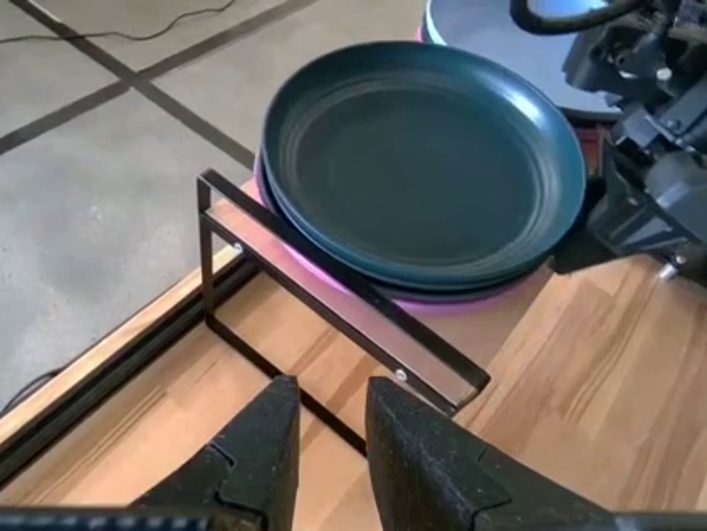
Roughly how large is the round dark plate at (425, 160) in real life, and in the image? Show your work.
True span ~ 19.2 cm
Opposite edges: (279, 93), (562, 235)
Span in pixels = sqrt((562 - 279)**2 + (235 - 93)**2) = 317 px
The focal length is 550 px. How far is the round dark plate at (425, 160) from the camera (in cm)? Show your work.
Distance from the camera = focal length * true span / span in pixels = 550 * 19.2 / 317 = 33.3 cm
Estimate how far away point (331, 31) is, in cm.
251.0
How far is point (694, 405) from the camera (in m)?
0.495
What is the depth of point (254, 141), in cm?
196.2
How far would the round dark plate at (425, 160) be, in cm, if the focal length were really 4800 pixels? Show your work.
Distance from the camera = focal length * true span / span in pixels = 4800 * 19.2 / 317 = 290.7 cm
